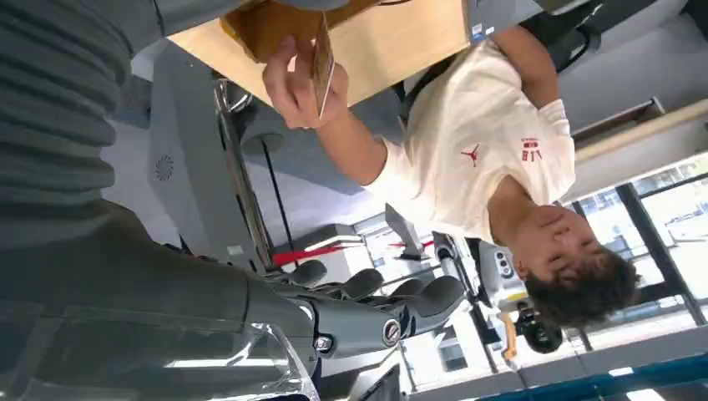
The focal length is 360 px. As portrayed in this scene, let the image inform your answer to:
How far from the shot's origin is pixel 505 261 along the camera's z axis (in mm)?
1745

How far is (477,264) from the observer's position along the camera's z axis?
1.839m

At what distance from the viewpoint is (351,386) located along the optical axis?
16.610 ft
